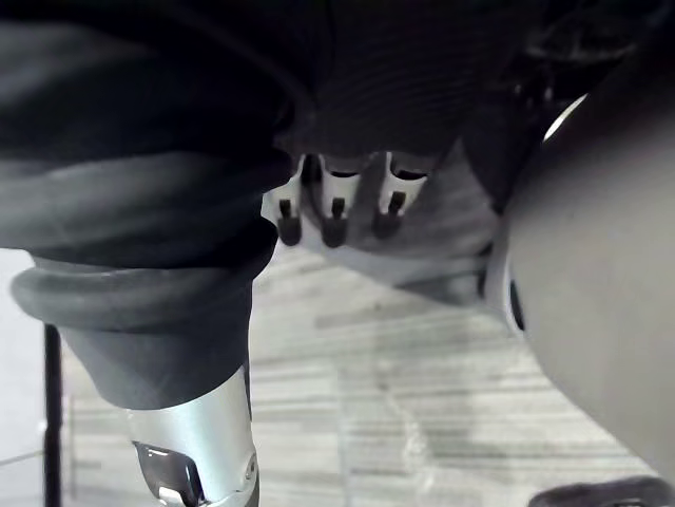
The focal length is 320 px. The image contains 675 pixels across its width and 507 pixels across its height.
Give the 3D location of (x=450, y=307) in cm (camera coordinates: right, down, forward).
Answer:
(21.5, 7.2, 56.2)

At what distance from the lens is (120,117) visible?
39 millimetres

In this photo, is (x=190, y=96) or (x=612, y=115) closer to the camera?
(x=190, y=96)

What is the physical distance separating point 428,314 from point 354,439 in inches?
11.25

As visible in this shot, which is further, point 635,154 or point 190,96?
point 635,154

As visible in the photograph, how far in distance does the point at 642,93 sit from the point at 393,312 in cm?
52.8

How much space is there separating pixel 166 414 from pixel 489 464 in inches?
24.18

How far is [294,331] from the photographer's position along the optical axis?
701mm

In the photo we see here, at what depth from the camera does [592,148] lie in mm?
115

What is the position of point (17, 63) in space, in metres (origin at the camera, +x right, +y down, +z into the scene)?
(-0.031, -0.020, 0.031)

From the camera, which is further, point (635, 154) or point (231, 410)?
point (635, 154)

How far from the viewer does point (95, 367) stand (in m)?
0.062

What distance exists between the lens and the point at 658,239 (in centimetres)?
9.0

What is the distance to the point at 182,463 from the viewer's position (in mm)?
69

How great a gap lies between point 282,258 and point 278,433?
1.260ft

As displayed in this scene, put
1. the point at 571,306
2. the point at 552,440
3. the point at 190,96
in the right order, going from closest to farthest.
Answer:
the point at 190,96 < the point at 571,306 < the point at 552,440

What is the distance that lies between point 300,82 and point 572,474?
65.2 centimetres

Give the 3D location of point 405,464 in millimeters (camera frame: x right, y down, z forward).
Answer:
(139, 355, 577)

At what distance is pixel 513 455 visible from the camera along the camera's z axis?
1.661 feet

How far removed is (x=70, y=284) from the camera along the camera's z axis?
5.1cm

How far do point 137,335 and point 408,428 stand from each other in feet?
2.025

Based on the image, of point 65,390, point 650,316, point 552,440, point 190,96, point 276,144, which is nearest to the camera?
point 190,96

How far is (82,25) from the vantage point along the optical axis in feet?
0.099
